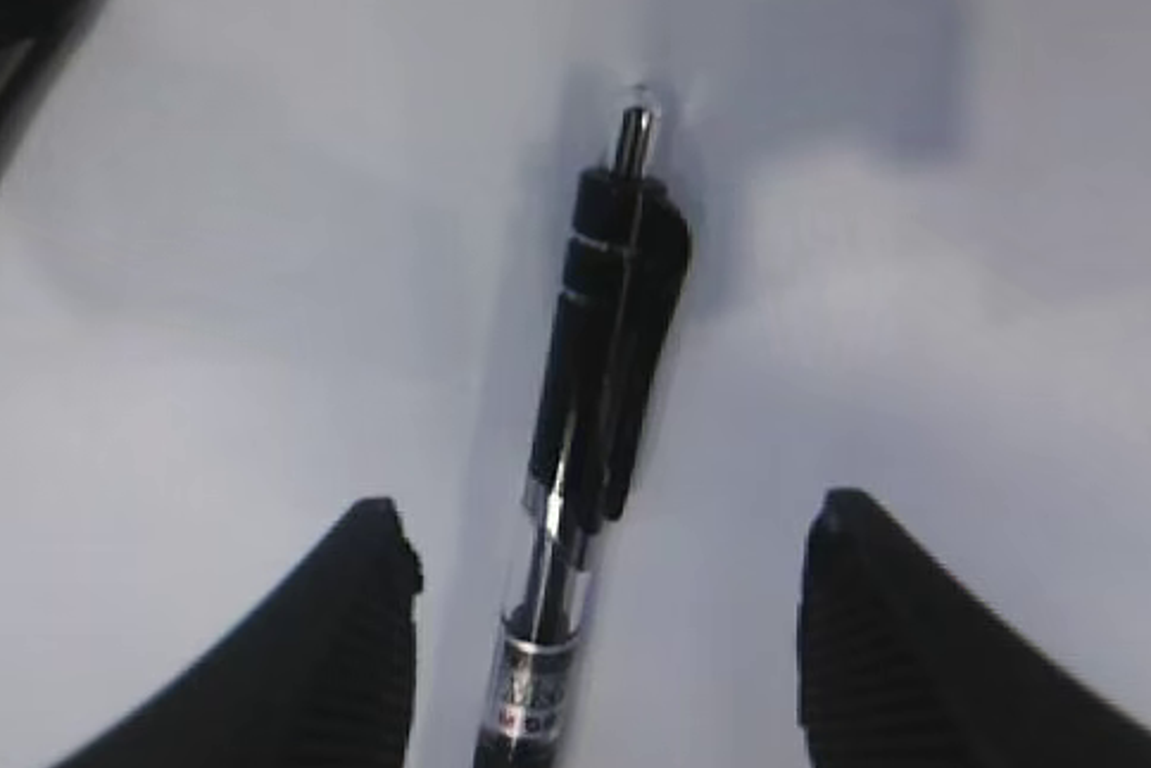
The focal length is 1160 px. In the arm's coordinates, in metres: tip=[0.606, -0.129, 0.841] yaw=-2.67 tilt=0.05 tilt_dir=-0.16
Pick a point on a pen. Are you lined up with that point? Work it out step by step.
Pen: at (629, 250)
Where the gripper would land: (603, 378)
Error right in the image ≈ 0.003 m
Error up in the image ≈ 0.017 m
Image right, in the arm's axes = (cos(yaw), sin(yaw)) = (cos(-2.67), sin(-2.67)) = (-0.891, -0.454)
Image up, in the arm's axes = (-sin(yaw), cos(yaw)) = (0.454, -0.891)
Move = error right × image right + error up × image up = 0.003 × (-0.891, -0.454) + 0.017 × (0.454, -0.891) = (0.005, -0.017) m
New position = tip + move = (0.606, -0.129) + (0.005, -0.017) = (0.611, -0.146) m
Length of the move = √(0.005² + (-0.017)²) = 0.018 m
Lined up (within 0.02 m)? 0.018 < 0.02, so yes
